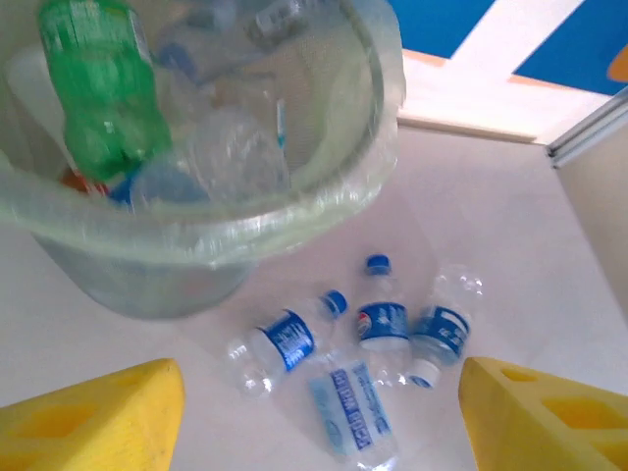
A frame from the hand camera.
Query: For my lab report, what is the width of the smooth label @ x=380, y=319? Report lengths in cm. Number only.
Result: 3.7
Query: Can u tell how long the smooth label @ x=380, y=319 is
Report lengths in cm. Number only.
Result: 5.5
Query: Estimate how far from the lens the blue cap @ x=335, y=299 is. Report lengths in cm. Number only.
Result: 44.8
